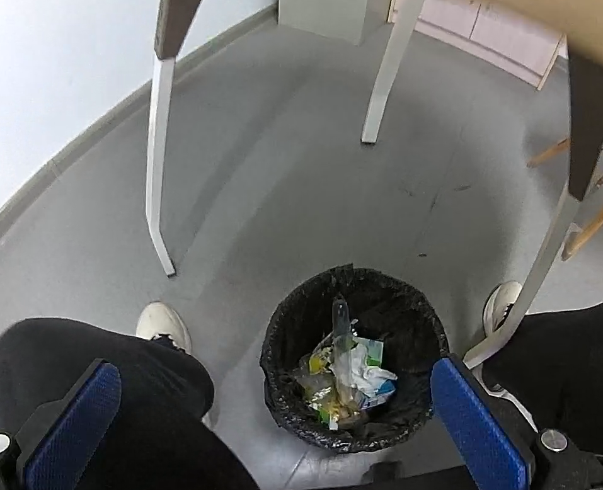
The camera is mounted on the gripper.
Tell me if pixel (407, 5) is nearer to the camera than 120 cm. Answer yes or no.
yes
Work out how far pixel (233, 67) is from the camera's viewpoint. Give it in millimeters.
roughly 1286 mm
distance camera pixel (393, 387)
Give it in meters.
roughly 0.638 m
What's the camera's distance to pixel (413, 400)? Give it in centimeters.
roughly 54.2 cm
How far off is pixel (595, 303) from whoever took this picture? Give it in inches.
roughly 34.3 in
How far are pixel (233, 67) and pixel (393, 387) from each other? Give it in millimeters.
roughly 1174 mm
